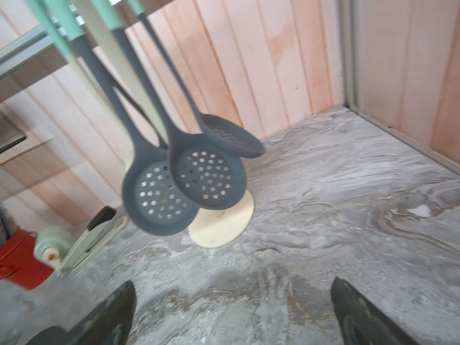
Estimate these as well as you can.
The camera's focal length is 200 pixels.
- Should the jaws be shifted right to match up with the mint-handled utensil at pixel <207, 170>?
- No
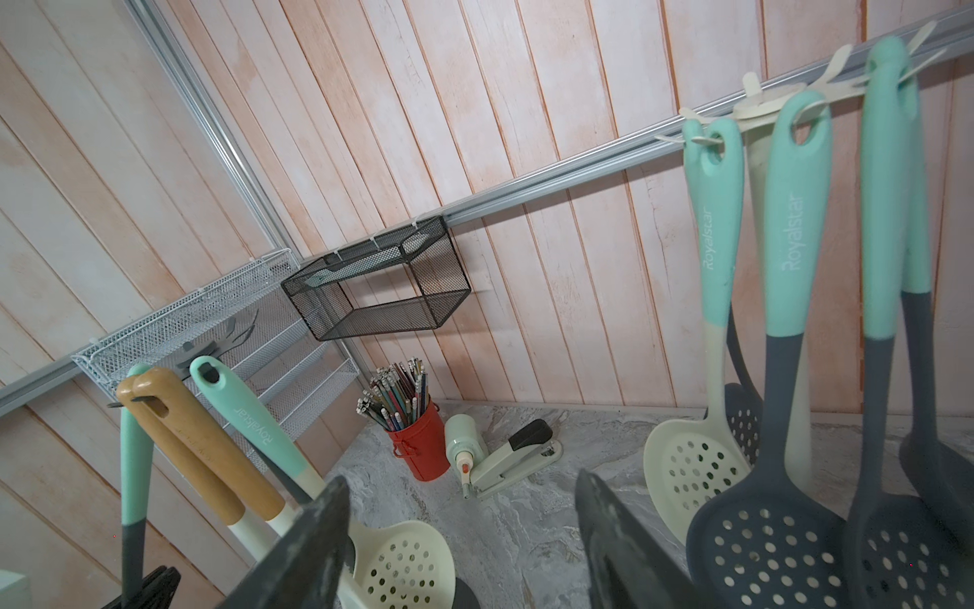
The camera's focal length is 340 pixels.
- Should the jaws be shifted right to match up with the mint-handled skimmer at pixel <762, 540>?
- Yes
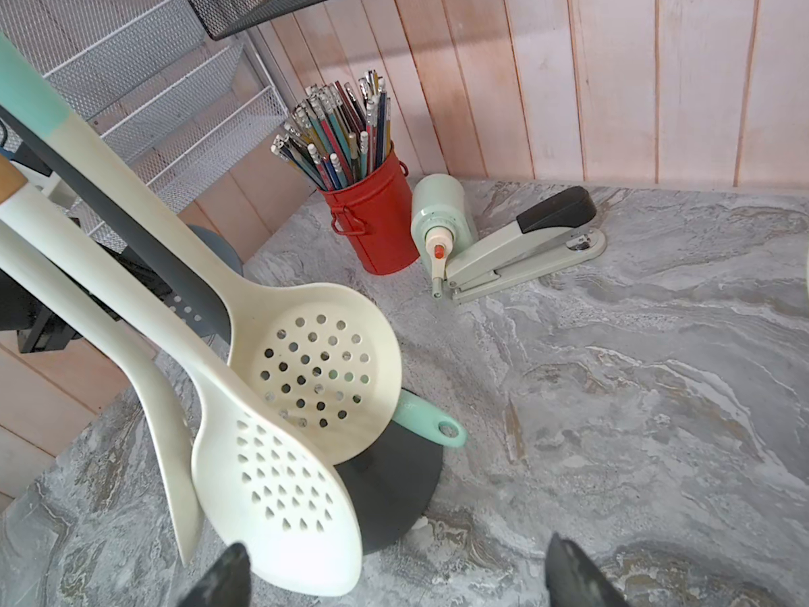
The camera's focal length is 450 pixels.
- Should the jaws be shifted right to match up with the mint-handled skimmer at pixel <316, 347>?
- No
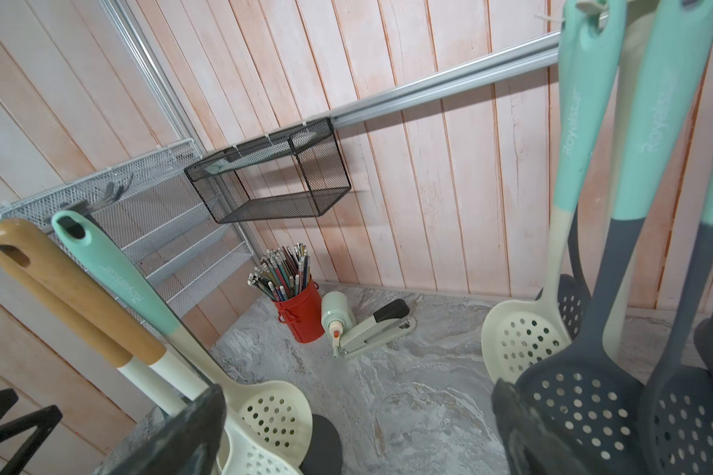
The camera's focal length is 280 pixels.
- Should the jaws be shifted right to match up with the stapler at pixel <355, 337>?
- No
